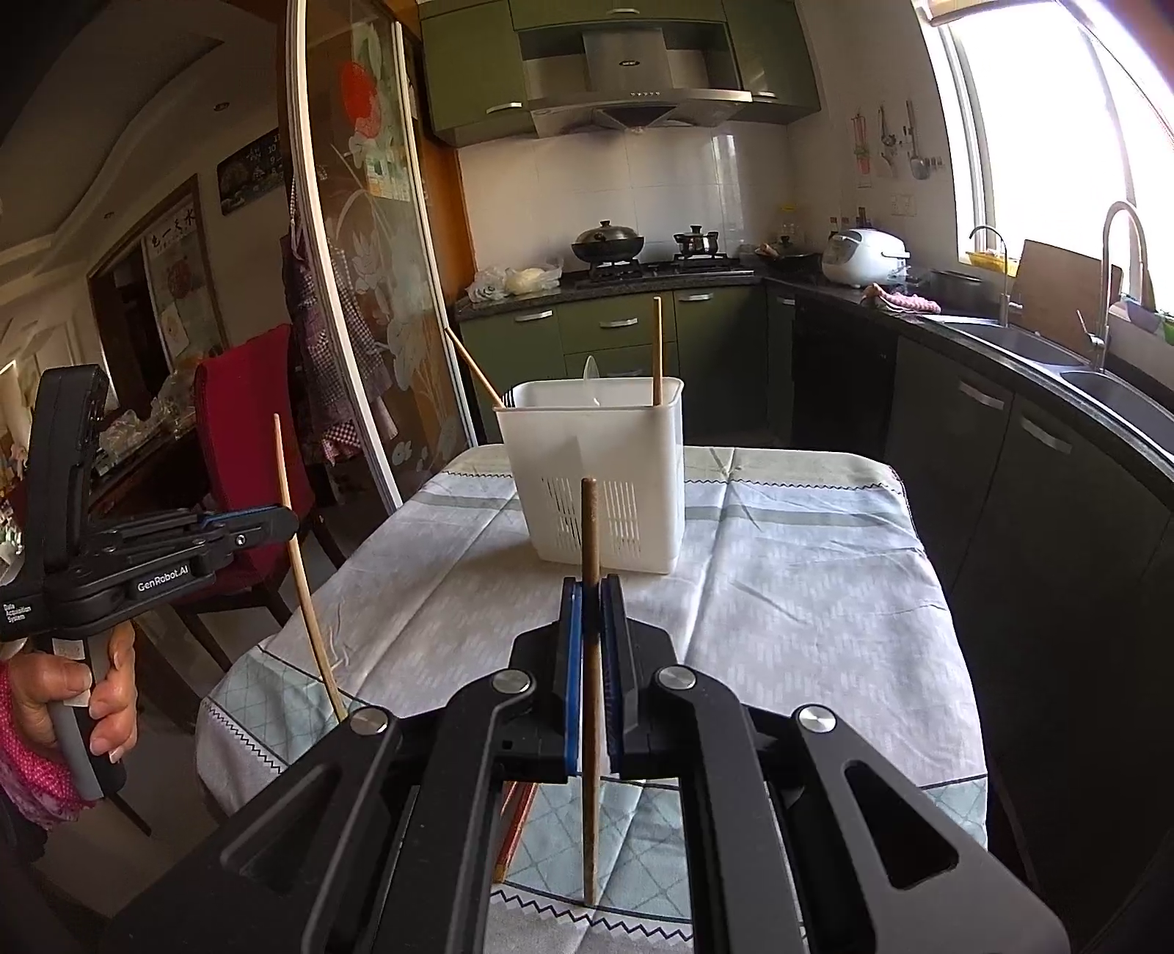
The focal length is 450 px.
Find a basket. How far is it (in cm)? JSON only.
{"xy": [601, 428], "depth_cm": 32.1}
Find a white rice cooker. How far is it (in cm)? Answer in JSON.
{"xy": [858, 256], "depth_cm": 116.5}
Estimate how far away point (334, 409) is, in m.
1.19
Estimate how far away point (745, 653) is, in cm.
29.6
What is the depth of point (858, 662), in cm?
26.5
